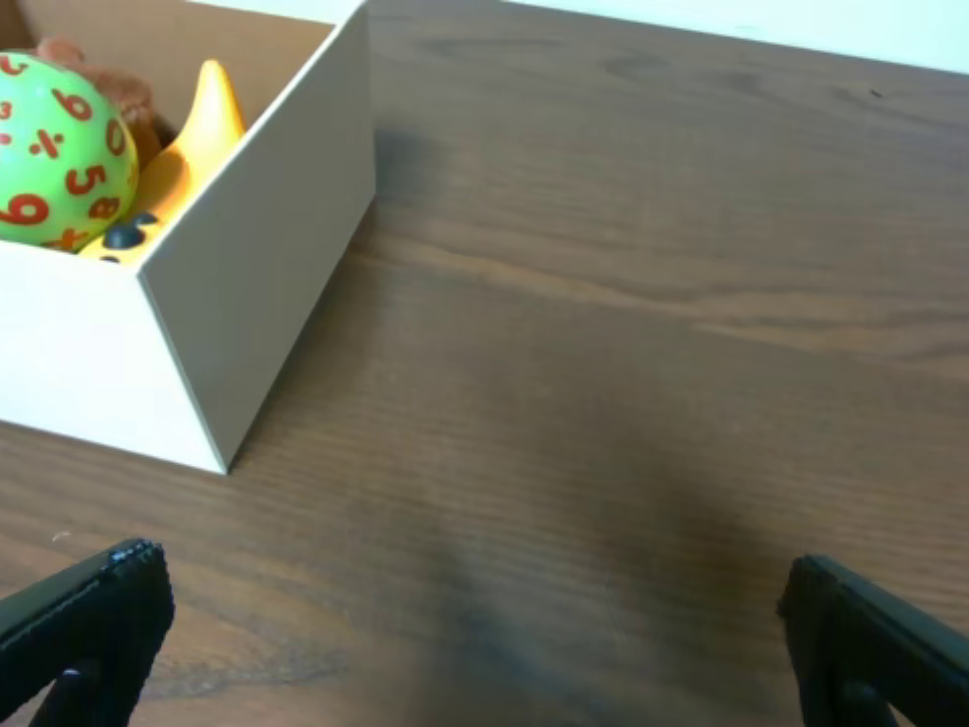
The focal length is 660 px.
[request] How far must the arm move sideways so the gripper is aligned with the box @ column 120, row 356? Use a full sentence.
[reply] With respect to the gripper tips, the lateral displacement of the box @ column 120, row 356 is 10.6cm left.
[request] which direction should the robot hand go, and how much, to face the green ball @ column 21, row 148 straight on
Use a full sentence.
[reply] In the wrist camera view, aligning the jaws with the green ball @ column 21, row 148 takes a move of 13.6cm left and 4.8cm up.
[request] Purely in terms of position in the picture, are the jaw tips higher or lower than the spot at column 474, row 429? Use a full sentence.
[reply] In the picture, the jaw tips appear lower than the spot at column 474, row 429.
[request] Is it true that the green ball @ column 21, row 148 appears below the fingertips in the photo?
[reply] No.
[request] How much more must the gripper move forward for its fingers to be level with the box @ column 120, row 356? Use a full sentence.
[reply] The along-axis distance from the fingertips to the box @ column 120, row 356 works out to 10.7cm.
